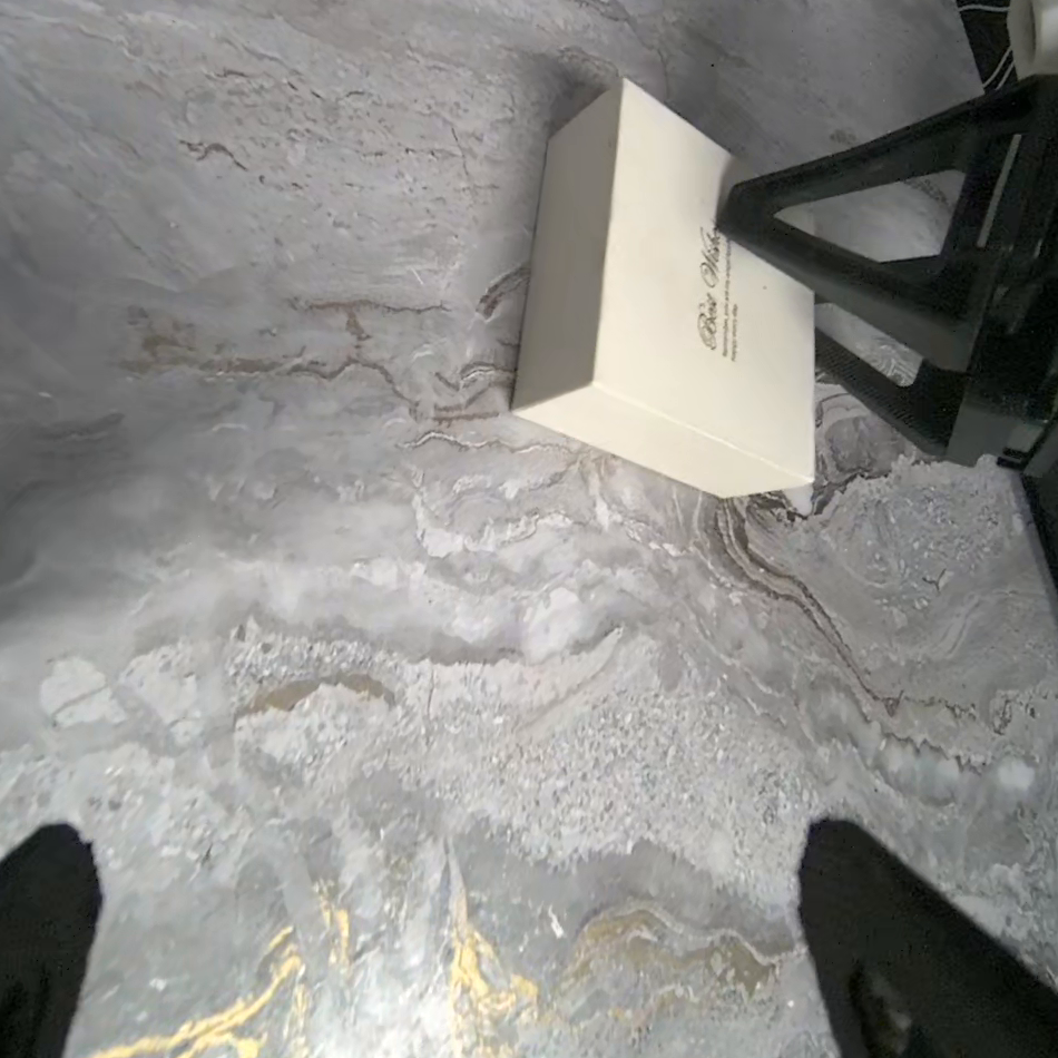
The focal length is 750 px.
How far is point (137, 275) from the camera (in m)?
0.171
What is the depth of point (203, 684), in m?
0.163
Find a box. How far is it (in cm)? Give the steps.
Pixel: (672, 331)
Opposite edges: (658, 471), (703, 135)
Apparent size = √((703 - 658)² + (471 - 135)²) = 339 px
True size ≈ 10.4 cm
Distance = focal length × true size / apparent size = 750 × 10.4 / 339 = 23.0 cm
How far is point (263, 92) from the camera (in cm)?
19.6
